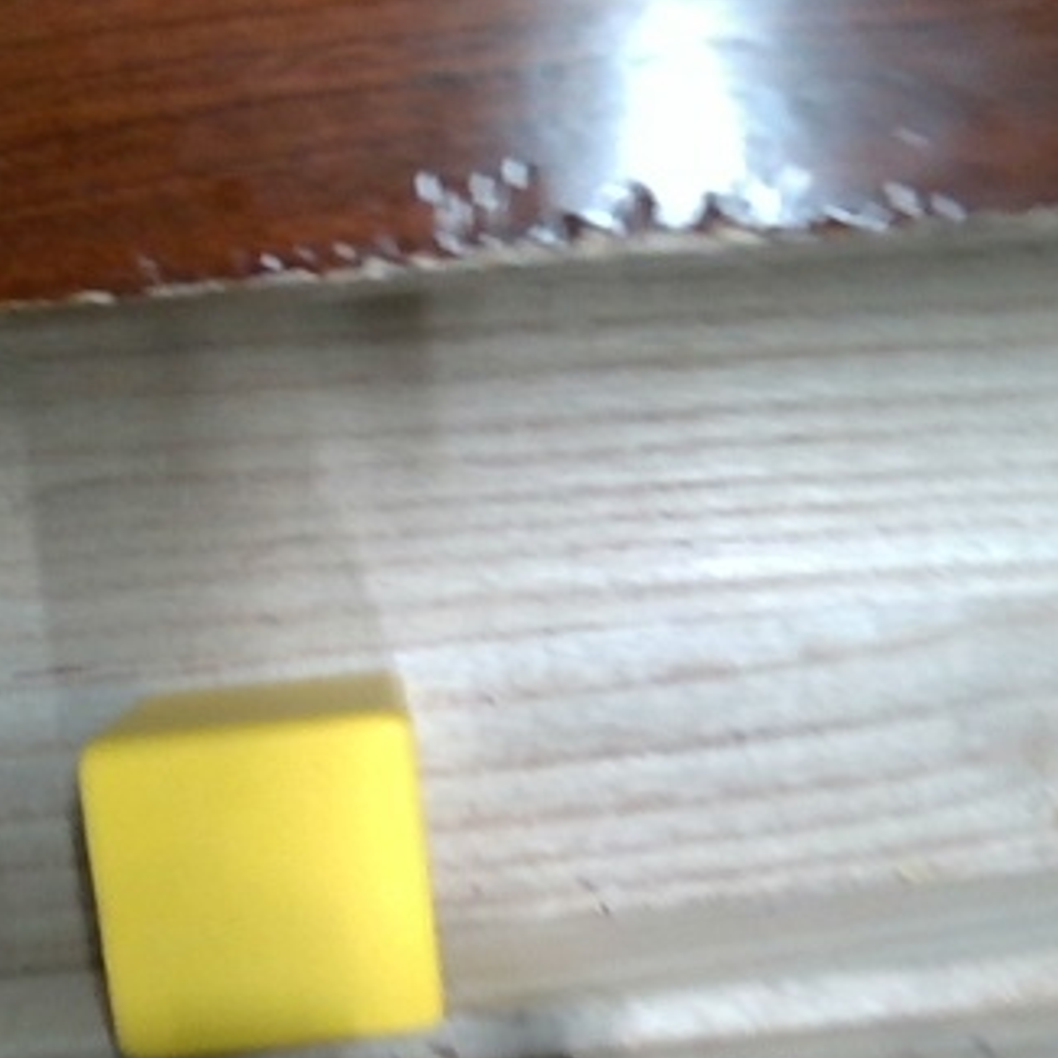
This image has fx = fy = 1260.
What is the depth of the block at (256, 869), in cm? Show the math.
True size ~ 5.2 cm
Edge pixels: (91, 888), (427, 851)
Size in pixels = sqrt((427 - 91)**2 + (888 - 851)**2) = 338 px
Distance = focal length * true size / size in pixels = 1260 * 5.2 / 338 = 19.4 cm
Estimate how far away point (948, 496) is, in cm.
23.5
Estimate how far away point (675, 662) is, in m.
0.236
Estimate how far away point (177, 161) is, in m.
0.141
